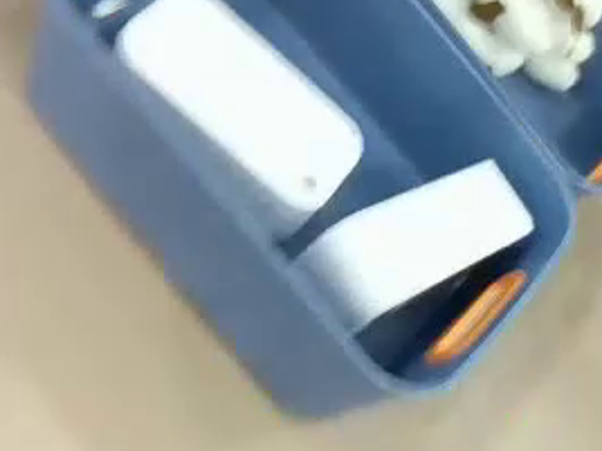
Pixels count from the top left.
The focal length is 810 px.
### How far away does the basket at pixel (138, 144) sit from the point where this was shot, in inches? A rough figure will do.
The basket at pixel (138, 144) sits about 14 in away.

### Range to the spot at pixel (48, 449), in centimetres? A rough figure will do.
The spot at pixel (48, 449) sits about 35 cm away.

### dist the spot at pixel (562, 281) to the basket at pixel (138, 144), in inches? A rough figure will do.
That's roughly 13 in.

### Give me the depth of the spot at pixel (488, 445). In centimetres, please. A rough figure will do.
I'd say 47 cm.

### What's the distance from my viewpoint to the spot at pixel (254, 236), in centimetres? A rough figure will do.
Approximately 34 cm.

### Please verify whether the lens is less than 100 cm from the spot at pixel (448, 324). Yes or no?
yes

